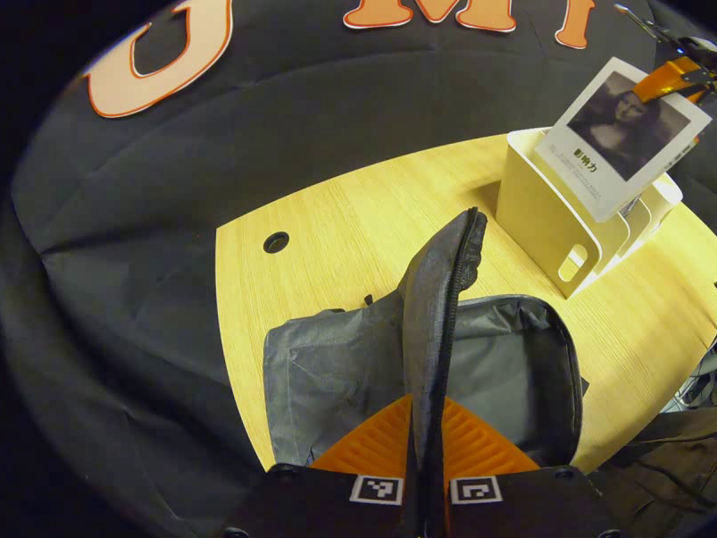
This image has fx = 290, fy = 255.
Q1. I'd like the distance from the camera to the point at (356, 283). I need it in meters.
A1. 0.446 meters

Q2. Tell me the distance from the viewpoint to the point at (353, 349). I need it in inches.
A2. 13.6 inches

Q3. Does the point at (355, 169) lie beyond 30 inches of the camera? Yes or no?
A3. no

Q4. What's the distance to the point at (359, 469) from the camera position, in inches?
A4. 2.8 inches

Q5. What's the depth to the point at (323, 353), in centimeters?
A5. 35.1 centimeters

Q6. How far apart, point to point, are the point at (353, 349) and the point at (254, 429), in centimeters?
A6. 21.1 centimeters

